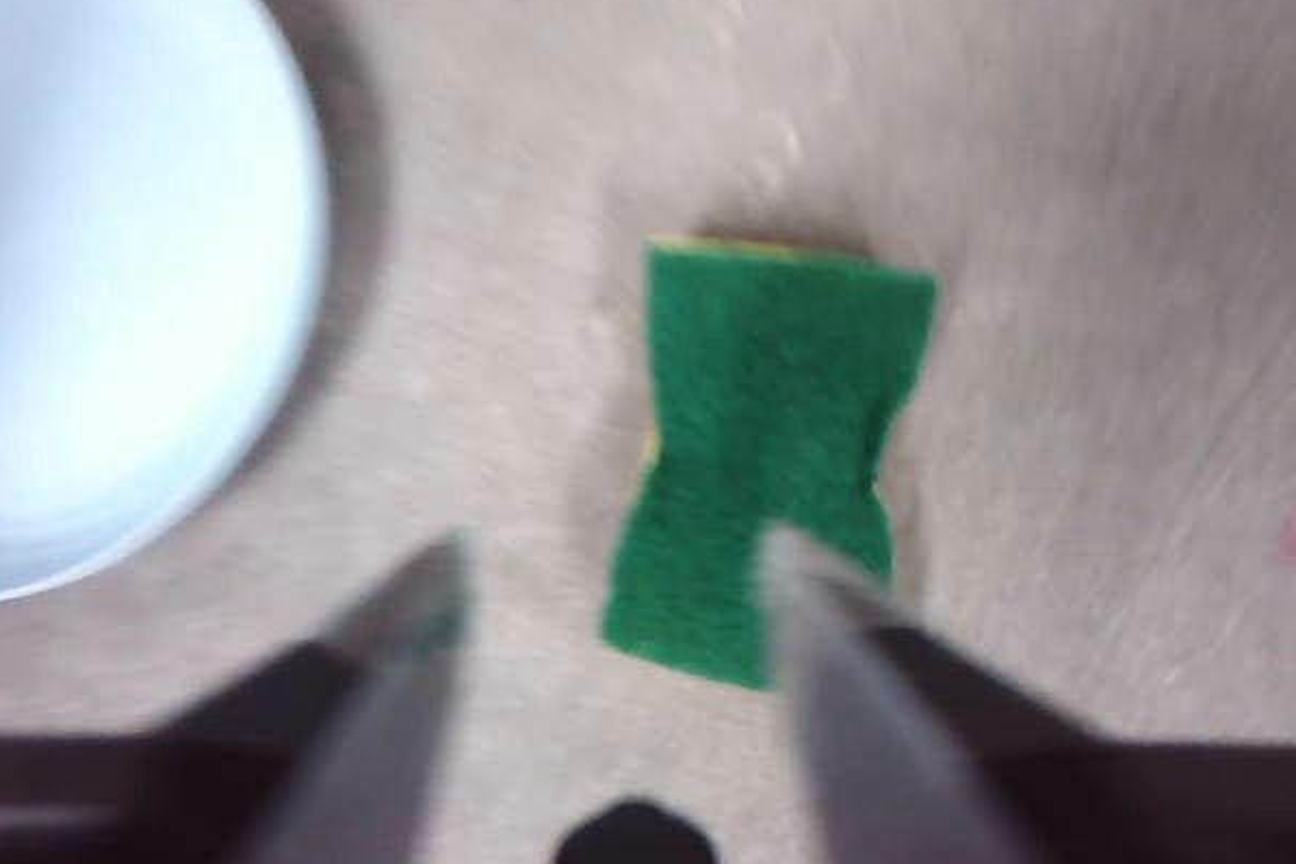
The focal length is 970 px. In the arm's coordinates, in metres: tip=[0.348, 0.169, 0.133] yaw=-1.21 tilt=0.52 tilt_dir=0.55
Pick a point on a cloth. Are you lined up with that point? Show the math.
Cloth: at (774, 464)
Where the gripper would land: (657, 529)
Gap right in the picture ~ 0.027 m
Gap up in the picture ~ 0.015 m
Picture right, in the arm's axes = (cos(yaw), sin(yaw)) = (cos(-1.21), sin(-1.21)) = (0.353, -0.936)
Picture up, in the arm's axes = (-sin(yaw), cos(yaw)) = (0.936, 0.353)
Move = gap right * picture right + gap up * picture up = 0.027 * (0.353, -0.936) + 0.015 * (0.936, 0.353) = (0.024, -0.020) m
Goal = tip + move = (0.348, 0.169) + (0.024, -0.020) = (0.372, 0.149) m
Distance to move = sqrt(0.024**2 + (-0.020)**2) = 0.031 m
Lined up (within 0.02 m)? 0.031 >= 0.02, so no
